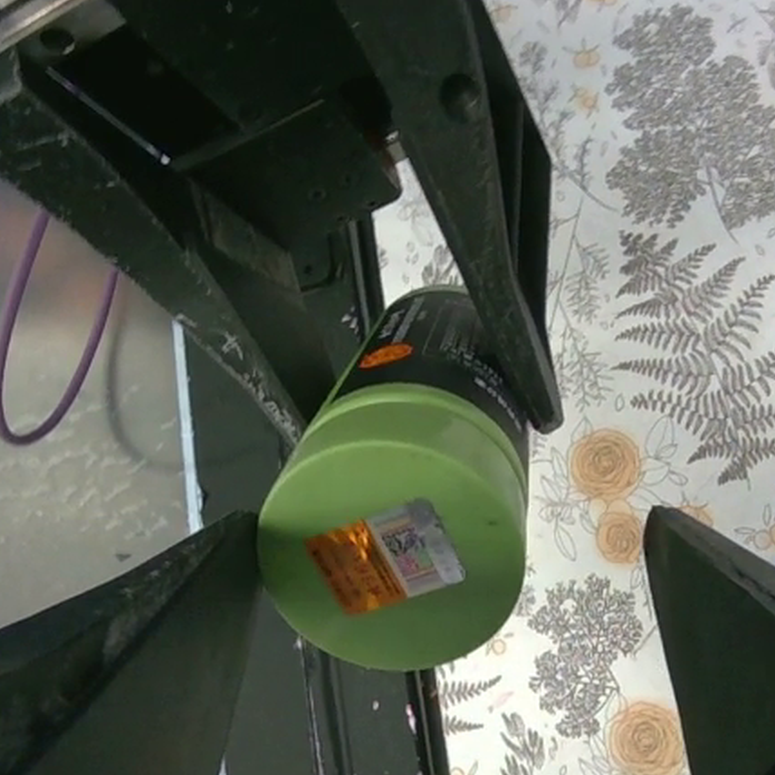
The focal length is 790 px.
Q1. Left of the end effector or right of it, where's the green pill bottle seen at (x=395, y=504)? Tell me briefly.
A1. left

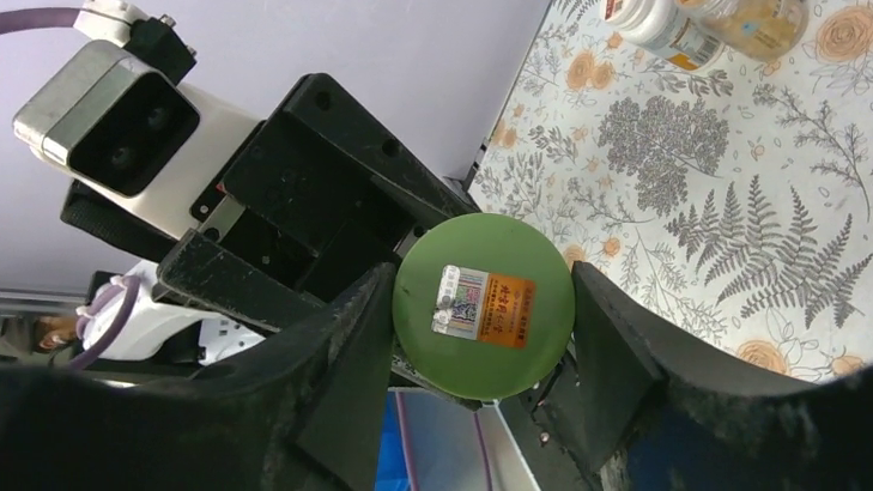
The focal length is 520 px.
Q2. Left of the end effector or right of it, where's the white bottle seen at (x=640, y=8)? Tell me briefly.
A2. right

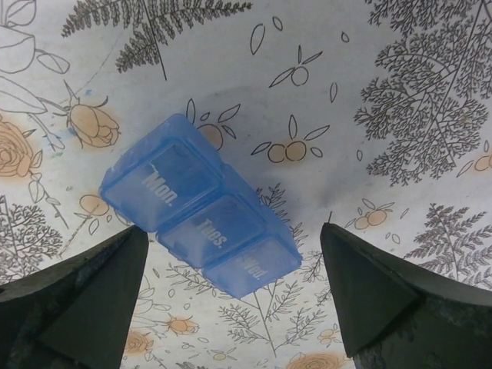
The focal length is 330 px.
Q3. Left of the end effector or right of it, where's the pill box seen at (x=171, y=187)? Tell me briefly.
A3. left

